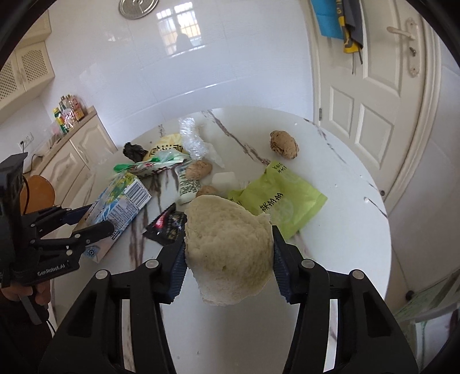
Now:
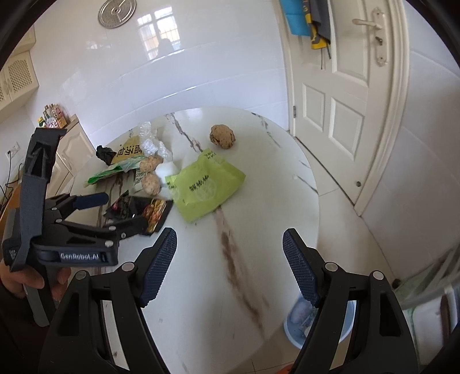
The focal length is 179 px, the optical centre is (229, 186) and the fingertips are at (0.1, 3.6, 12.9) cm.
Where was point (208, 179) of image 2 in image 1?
[282, 198]
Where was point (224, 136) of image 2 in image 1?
[290, 146]
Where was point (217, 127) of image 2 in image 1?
[279, 134]
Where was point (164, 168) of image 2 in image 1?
[225, 180]
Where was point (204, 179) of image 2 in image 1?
[277, 197]
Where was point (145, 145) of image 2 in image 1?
[195, 146]
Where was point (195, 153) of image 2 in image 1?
[253, 161]
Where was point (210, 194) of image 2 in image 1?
[285, 217]
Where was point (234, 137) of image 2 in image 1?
[298, 147]
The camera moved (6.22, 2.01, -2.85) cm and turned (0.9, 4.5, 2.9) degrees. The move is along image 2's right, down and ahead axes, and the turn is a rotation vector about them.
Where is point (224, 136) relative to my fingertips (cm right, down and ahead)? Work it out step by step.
Match in image 1: (290, 146)
Lens distortion: small
Without the rotation = (290, 146) rotated by (-0.9, -4.5, -2.9) degrees = (273, 147)
Parallax in x = 273 − 224 = 49 px
Pixels from centre = 273 − 229 = 44 px
Depth = (focal length × move right − pixels from centre × move ahead) ÷ parallax = (179 × 6.22 − 44 × (-2.85)) ÷ 49 = (1113.38 − (-125.4)) ÷ 49 = 1238.78 ÷ 49 = 25.3 cm
Right of the camera ≈ -0.6 cm
Down from the camera ≈ -7.2 cm
From the fingertips = (right, down, depth) − fingertips = (-0.6, -7.2, 25.3) − (0.1, 3.6, 12.9) = (-0.7, -10.8, 12.4) cm
Between the fingers? no
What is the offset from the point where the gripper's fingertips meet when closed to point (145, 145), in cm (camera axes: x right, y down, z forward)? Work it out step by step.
Match in image 1: (195, 146)
Lens distortion: too large to triangulate
Depth ≈ 25.6 cm
Right of the camera ≈ -13.2 cm
Down from the camera ≈ -6.4 cm
From the fingertips = (right, down, depth) − fingertips = (-13.2, -6.4, 25.6) − (0.1, 3.6, 12.9) = (-13.3, -10.0, 12.7) cm
Between the fingers? no
